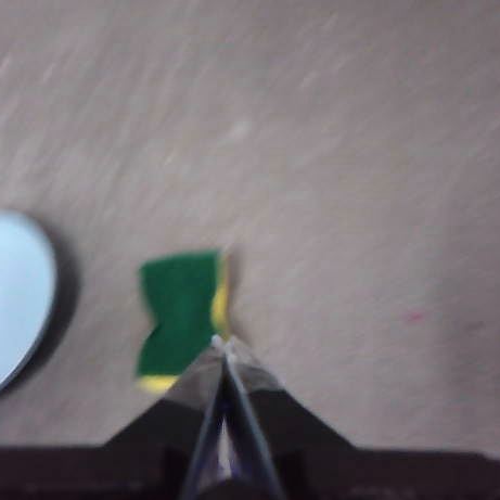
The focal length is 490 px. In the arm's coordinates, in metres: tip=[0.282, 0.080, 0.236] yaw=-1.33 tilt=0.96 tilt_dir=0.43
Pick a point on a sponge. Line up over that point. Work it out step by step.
Sponge: at (184, 284)
Going straight down, the gripper lands at: (307, 479)
Offset right in the image: about -0.080 m
Offset up in the image: about 0.135 m
Image right, in the arm's axes = (cos(yaw), sin(yaw)) = (cos(-1.33), sin(-1.33)) = (0.238, -0.971)
Image up, in the arm's axes = (-sin(yaw), cos(yaw)) = (0.971, 0.238)
Move = offset right * image right + offset up * image up = -0.080 * (0.238, -0.971) + 0.135 * (0.971, 0.238) = (0.112, 0.110) m
New position = tip + move = (0.282, 0.080) + (0.112, 0.110) = (0.394, 0.190) m
Length of the move = sqrt(0.112^2 + 0.110^2) = 0.157 m
Lined up to begin with (within 0.02 m)? 0.157 >= 0.02, so no
